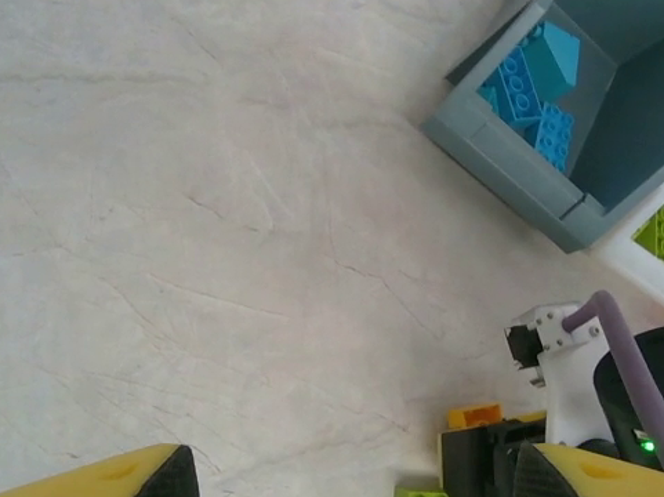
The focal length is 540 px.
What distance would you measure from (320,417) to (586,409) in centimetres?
15.6

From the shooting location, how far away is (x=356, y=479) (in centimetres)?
33.5

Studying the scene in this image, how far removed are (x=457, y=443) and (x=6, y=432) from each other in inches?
9.50

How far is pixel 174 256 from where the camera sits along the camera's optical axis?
327 mm

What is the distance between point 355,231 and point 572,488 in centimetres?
31.0

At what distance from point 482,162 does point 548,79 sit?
134 millimetres

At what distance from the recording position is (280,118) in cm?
37.5

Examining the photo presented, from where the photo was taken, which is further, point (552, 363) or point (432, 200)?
point (432, 200)

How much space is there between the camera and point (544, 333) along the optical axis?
0.902 feet

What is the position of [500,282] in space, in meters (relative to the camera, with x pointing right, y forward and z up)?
(0.130, 0.412, -0.026)

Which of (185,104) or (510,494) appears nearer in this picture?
(510,494)

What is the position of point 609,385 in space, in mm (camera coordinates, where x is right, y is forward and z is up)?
(101, 191, -50)

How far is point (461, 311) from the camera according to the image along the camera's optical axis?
0.39 metres

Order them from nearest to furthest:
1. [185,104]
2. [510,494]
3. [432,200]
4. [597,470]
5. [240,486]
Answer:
[597,470], [510,494], [240,486], [185,104], [432,200]

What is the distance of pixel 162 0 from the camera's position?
0.36 m

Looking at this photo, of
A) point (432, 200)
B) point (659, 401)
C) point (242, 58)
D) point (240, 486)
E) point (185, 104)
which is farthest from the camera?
point (432, 200)

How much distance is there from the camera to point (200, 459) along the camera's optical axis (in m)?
0.30

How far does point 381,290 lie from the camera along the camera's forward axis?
37.3cm

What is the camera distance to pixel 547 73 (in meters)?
0.45

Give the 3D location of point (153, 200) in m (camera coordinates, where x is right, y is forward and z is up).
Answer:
(-0.107, 0.330, 0.028)

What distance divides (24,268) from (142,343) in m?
0.07

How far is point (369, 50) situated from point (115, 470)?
1.275 feet

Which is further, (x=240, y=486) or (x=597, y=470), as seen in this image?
(x=240, y=486)
